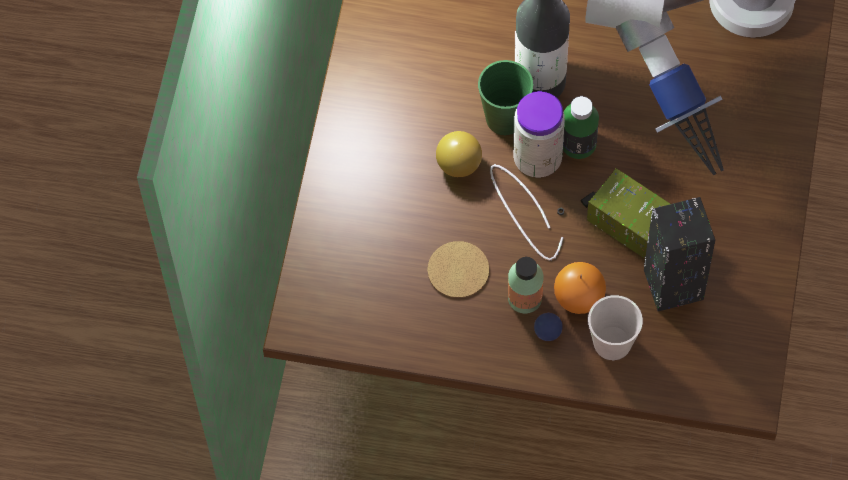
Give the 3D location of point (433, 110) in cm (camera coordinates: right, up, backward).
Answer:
(1.4, 19.0, -377.8)

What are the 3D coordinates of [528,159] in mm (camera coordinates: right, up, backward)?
(149, 115, -3677)

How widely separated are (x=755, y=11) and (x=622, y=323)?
1.763 feet

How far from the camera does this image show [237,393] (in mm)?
4080

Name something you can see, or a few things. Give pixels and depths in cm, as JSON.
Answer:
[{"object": "jar", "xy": [538, 134], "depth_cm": 360.7}, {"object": "cup", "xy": [503, 93], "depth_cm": 375.7}]

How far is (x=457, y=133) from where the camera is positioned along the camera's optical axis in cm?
369.3

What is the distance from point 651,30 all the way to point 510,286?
0.406 m

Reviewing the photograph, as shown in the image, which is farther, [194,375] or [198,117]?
[194,375]

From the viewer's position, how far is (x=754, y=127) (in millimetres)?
3756

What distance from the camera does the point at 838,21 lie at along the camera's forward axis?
4.845 metres

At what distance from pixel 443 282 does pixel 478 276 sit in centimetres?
5.1

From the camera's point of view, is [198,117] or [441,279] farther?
[441,279]

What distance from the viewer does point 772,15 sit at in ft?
12.454

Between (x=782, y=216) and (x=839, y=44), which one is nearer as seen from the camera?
(x=782, y=216)

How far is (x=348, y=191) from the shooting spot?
3723mm

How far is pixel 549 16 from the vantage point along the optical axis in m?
3.586

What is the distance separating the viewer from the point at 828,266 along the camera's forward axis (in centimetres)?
462.9

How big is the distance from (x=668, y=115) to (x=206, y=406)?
82.5 cm
